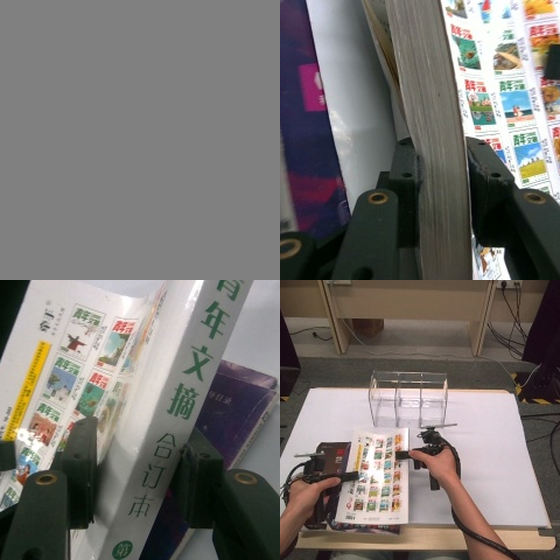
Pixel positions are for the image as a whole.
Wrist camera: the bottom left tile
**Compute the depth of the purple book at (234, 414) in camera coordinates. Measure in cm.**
~14.3 centimetres.

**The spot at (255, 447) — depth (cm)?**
~14.5 centimetres.

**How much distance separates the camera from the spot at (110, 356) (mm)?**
~169 millimetres.

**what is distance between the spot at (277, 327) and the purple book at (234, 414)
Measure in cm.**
~6.7 centimetres.

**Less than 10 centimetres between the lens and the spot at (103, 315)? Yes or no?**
No.

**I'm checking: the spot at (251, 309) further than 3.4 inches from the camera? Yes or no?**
Yes.

